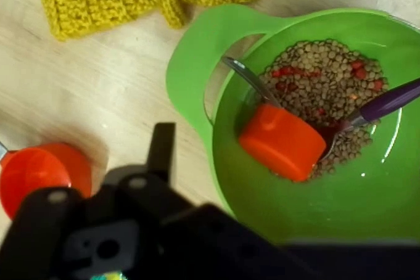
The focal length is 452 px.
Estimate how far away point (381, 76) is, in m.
0.363
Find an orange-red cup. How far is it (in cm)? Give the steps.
Position in the image: (283, 142)
Edge pixels: (249, 120), (316, 164)
Span in pixels = sqrt((316 - 249)^2 + (164 - 120)^2) = 80 px
Physical span: about 5.9 cm
Distance = focal length * physical span / span in pixels = 452 * 5.9 / 80 = 33.3 cm
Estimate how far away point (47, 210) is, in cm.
10.2
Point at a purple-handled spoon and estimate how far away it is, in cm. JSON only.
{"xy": [397, 96], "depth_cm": 31.1}
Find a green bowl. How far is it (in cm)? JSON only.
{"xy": [365, 204], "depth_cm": 37.4}
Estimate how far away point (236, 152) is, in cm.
35.8
